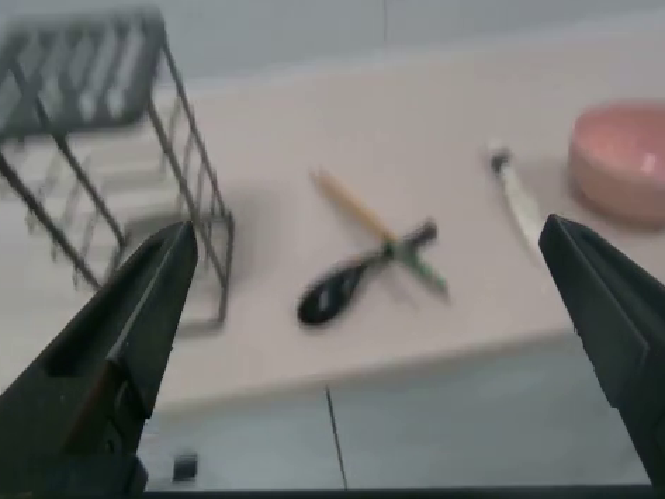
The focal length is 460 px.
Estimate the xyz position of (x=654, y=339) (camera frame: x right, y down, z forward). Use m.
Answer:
(0.059, 0.016, 0.082)

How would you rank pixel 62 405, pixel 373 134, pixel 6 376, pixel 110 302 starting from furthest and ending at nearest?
pixel 373 134, pixel 6 376, pixel 110 302, pixel 62 405

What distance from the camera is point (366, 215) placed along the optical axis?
46.9 cm

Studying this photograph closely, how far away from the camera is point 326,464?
0.502 meters

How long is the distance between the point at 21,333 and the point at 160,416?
6.52 inches

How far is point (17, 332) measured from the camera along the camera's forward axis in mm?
405

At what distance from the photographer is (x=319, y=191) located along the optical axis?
21.06 inches

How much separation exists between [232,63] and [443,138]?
1.282ft

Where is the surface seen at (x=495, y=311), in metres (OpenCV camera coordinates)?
(0.137, 0.052, 0.382)

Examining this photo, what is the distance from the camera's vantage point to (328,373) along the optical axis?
0.349m

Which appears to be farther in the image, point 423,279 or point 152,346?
point 423,279

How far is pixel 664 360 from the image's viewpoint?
3.11 inches

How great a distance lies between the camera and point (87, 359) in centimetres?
8.4

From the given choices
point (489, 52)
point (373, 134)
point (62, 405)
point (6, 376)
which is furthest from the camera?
point (489, 52)

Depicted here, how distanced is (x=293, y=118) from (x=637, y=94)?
20.42 inches

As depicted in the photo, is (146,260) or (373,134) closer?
(146,260)

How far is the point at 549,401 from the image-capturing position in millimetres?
489

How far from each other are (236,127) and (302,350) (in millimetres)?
429

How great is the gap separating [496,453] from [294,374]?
369mm

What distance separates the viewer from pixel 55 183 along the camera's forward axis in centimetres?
59.5

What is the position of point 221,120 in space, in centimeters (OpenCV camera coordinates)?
(-17.0, -19.7, 70.4)

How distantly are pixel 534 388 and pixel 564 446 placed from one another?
0.219 m

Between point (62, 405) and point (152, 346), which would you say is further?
point (152, 346)
